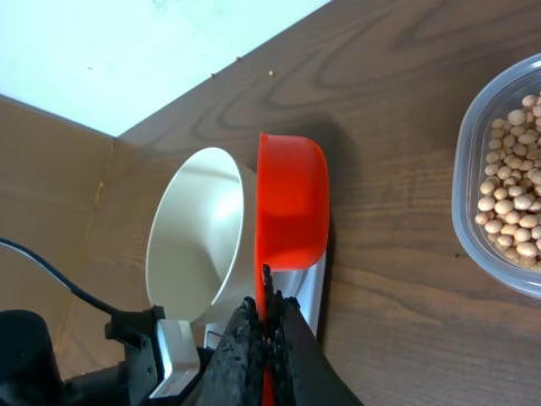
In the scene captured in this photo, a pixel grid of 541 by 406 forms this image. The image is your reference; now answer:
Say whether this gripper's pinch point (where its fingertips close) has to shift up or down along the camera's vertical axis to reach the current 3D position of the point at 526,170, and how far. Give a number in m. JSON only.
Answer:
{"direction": "up", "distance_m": 0.050}

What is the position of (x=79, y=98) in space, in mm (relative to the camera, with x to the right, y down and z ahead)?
(-446, -243, 828)

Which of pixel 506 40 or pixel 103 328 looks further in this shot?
pixel 103 328

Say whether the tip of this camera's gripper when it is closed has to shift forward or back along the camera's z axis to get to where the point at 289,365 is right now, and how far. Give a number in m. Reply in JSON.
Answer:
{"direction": "back", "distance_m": 0.028}

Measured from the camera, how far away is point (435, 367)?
9.63 inches

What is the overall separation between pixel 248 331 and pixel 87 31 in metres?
0.650

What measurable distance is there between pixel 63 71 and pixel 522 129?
0.792 meters

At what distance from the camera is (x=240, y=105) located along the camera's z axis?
538 mm

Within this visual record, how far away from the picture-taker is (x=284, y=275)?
319 millimetres

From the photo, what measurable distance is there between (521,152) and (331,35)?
292mm

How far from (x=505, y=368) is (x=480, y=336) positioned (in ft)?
0.066

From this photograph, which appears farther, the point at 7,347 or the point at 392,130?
the point at 392,130

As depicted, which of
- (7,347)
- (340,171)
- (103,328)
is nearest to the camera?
(7,347)

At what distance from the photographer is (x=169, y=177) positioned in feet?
2.187

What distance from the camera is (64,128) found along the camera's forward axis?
95.8 centimetres

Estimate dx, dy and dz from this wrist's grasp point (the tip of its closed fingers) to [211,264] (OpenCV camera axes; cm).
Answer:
(-6.2, 3.4, 31.0)

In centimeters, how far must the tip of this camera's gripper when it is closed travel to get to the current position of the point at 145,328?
19.2

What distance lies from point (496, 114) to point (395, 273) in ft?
0.449

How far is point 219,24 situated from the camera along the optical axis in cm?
51.1

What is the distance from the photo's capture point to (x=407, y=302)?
270 millimetres

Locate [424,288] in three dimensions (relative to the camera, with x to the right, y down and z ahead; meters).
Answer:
(0.109, 0.061, 0.264)

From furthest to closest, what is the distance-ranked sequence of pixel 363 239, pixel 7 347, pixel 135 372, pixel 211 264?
pixel 211 264 > pixel 363 239 > pixel 135 372 > pixel 7 347

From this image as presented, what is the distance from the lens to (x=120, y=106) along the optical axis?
0.833 m

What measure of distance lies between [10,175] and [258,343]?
1037 mm

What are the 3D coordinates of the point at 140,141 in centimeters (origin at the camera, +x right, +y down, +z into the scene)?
(-31.3, -14.8, 86.5)

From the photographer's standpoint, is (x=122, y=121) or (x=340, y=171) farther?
(x=122, y=121)

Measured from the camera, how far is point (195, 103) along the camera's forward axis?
2.188 feet
